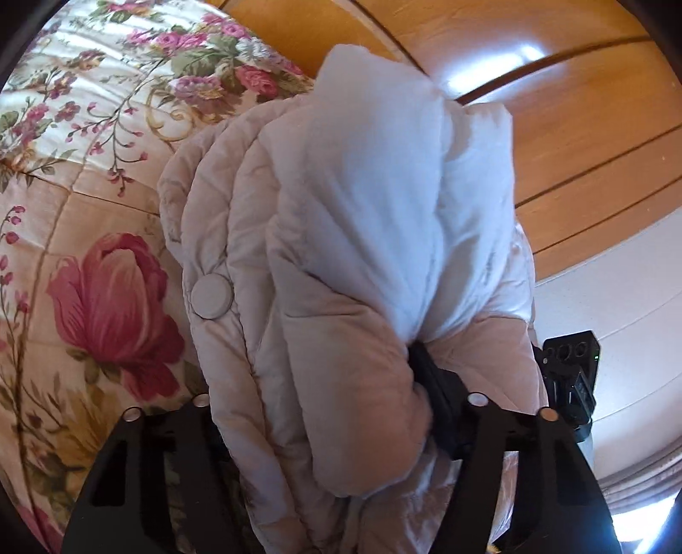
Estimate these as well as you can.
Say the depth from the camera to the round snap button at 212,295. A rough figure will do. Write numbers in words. Seventy-seven millimetres
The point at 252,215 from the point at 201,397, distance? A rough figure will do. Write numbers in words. Sixty-five millimetres
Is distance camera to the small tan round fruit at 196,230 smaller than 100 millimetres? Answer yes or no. Not found
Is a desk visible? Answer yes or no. No
